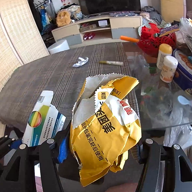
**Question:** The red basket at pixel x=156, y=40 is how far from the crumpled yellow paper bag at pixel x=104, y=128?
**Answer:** About 382 millimetres apart.

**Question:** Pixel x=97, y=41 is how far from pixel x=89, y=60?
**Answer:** About 1248 millimetres apart.

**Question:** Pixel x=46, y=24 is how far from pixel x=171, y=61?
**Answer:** About 2278 millimetres apart.

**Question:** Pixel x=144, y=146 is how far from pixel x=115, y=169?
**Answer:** About 41 millimetres apart.

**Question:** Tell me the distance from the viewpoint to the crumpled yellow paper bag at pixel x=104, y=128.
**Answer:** Roughly 78 millimetres from the viewpoint.

